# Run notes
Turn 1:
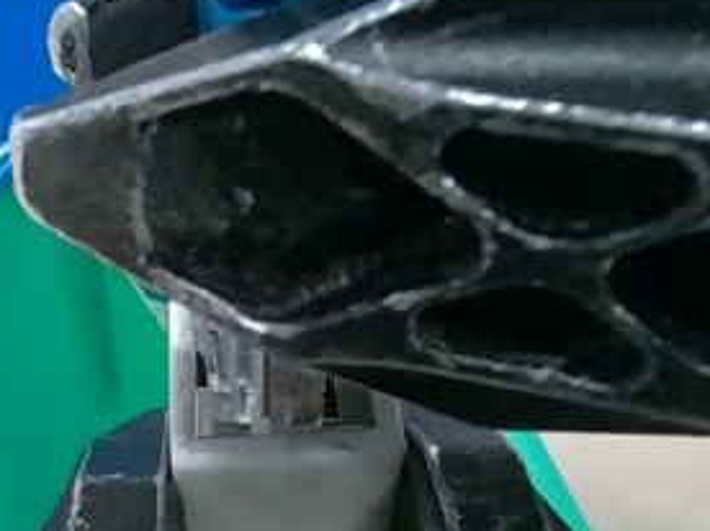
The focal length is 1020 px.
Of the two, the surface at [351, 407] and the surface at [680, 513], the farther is the surface at [680, 513].
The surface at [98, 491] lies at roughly 0.071 m from the camera.
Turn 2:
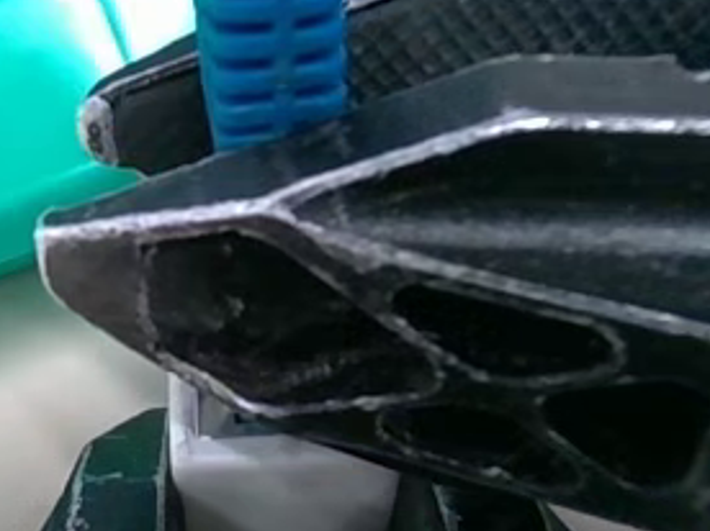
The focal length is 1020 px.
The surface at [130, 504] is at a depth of 0.070 m.
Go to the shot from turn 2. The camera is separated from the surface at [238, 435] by 0.075 m.
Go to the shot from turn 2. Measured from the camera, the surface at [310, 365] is 0.065 m away.
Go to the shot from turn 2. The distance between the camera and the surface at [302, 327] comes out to 0.063 m.
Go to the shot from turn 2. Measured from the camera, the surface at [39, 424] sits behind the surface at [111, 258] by 0.054 m.
